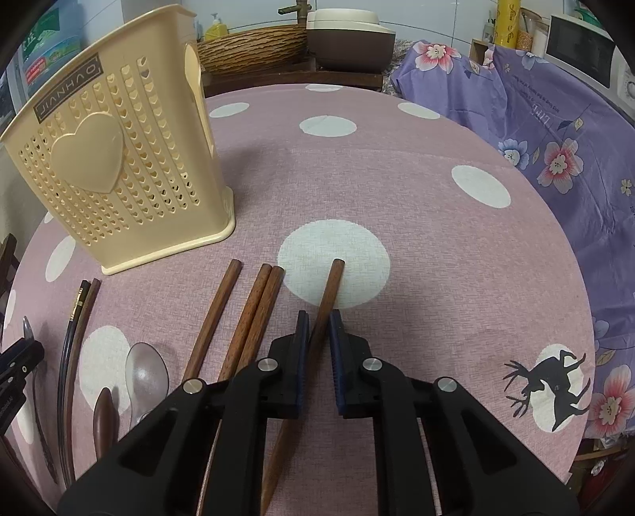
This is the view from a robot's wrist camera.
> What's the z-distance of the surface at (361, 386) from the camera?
From the lens, the surface at (361, 386) is about 2.8 in away.
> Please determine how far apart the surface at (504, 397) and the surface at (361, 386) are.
In the real scene, the surface at (504, 397) and the surface at (361, 386) are separated by 4.2 in, point to point.
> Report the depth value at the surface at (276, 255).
The distance between the lens and the surface at (276, 255) is 6.2 in.
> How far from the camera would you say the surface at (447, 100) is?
In camera coordinates, the surface at (447, 100) has a depth of 18.3 in.
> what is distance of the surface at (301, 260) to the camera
The depth of the surface at (301, 260) is 6.1 in.
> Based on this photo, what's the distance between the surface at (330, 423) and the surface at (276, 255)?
The 3D distance between the surface at (330, 423) and the surface at (276, 255) comes to 4.2 in.
